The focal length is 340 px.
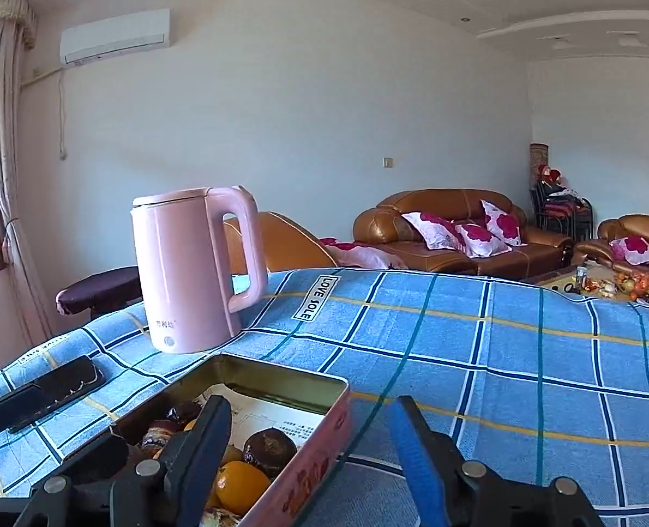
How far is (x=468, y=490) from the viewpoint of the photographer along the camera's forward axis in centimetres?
6.7

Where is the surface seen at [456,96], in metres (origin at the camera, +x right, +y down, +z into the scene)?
(1.375, -1.802, 3.021)

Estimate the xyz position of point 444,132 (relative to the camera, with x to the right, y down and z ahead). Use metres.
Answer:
(1.181, -1.336, 3.010)

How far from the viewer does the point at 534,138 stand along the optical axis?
369.7cm

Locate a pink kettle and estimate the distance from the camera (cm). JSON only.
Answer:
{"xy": [190, 278], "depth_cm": 40.7}

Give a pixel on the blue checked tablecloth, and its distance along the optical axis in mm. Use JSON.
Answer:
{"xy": [523, 376], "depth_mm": 289}

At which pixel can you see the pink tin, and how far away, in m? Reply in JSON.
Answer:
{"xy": [283, 501], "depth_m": 0.159}

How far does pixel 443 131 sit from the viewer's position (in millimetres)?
3001

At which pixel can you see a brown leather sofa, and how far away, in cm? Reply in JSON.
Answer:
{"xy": [457, 229], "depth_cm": 245.8}

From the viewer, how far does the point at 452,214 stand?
2747 mm

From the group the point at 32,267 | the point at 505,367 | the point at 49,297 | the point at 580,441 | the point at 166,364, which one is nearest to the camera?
the point at 580,441

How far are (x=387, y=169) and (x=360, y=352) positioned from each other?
8.666 feet

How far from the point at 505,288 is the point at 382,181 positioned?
8.233 feet

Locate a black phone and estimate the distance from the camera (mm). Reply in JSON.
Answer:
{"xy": [56, 391], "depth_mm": 294}

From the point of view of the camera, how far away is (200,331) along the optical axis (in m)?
0.415

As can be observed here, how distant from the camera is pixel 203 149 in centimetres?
214.5

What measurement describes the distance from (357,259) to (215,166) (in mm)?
1311

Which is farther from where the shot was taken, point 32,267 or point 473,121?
point 473,121

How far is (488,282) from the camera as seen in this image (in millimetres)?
424

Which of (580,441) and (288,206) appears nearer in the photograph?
(580,441)

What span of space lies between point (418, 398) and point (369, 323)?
0.143m

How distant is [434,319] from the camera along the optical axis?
1.302 ft
